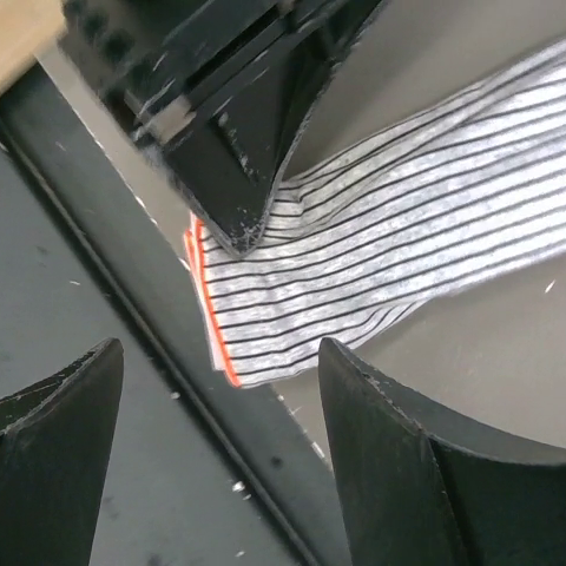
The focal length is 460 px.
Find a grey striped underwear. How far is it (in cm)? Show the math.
Position in the image: (487, 185)
Edges: (382, 132), (459, 290)
Span in pixels = √((459 − 382)² + (290 − 132)²) = 176 px
Physical span ≈ 7.5 cm
Distance = focal length × physical span / span in pixels = 460 × 7.5 / 176 = 19.6 cm
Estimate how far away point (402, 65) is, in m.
0.196
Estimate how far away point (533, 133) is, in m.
0.190
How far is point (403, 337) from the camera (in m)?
0.204
